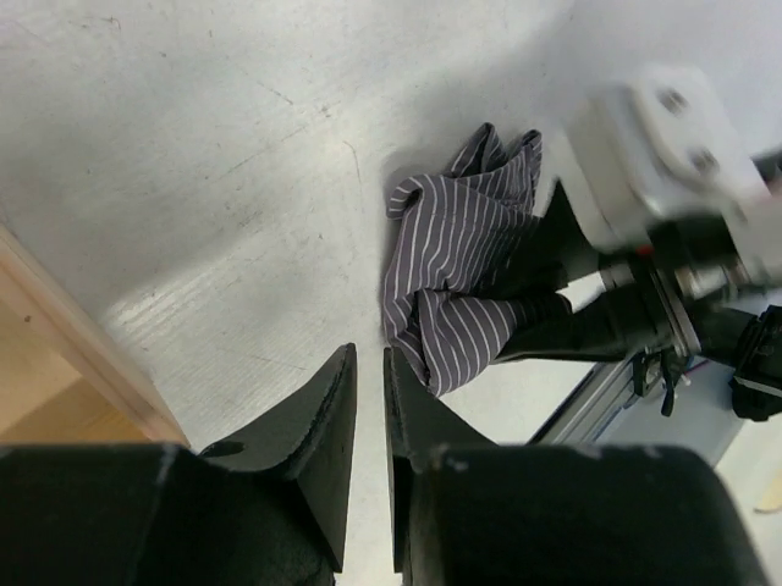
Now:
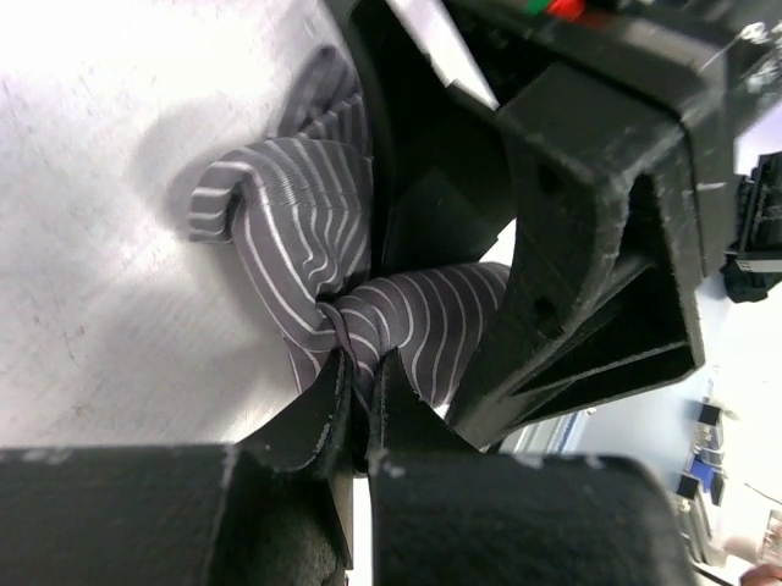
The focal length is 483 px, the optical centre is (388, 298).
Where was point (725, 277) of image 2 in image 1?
[732, 393]
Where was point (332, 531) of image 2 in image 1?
on the gripper
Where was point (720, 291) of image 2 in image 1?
[726, 403]
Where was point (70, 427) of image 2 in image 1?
[379, 347]
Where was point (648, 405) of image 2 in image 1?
hidden
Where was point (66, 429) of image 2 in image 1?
[378, 347]
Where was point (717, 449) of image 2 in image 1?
hidden
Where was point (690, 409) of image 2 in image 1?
hidden
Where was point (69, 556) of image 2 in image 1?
on the gripper
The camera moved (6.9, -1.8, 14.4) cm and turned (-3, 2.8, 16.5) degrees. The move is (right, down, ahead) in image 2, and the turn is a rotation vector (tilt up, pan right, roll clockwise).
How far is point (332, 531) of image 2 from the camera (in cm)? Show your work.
Match in image 1: it moves with the camera, so can't triangulate
Depth by eye ~ 6.4 cm
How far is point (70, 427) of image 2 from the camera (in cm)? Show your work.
Match in image 1: (379, 347)
Lens distortion: small
Corrected for the turn = (379, 347) rotated by (3, -2.8, -16.5) degrees = (366, 326)
Shift in x = 366 - 70 = 296 px
Pixels from centre = 366 - 388 = -22 px
Depth = (focal length * move right - pixels from centre * move ahead) / shift = (483 * 6.9 - (-22) * 14.4) / 296 = (3332.7 - (-316.8)) / 296 = 3649.5 / 296 = 12.3 cm
